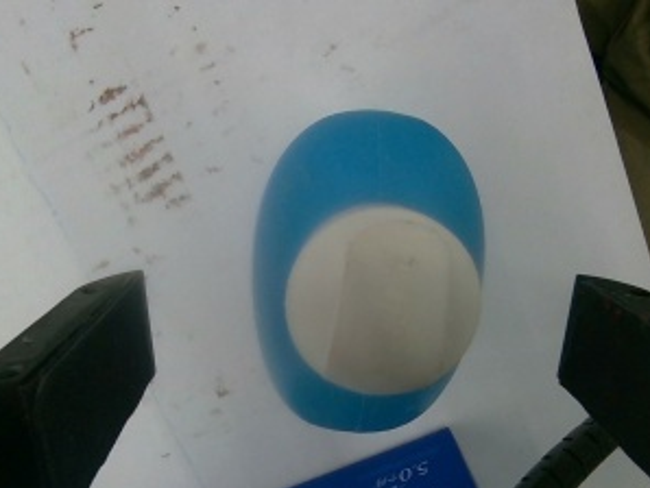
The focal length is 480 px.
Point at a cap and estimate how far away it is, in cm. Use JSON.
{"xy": [384, 297], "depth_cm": 7.2}
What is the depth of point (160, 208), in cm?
26.7
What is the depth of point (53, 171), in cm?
26.5
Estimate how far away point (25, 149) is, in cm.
26.3
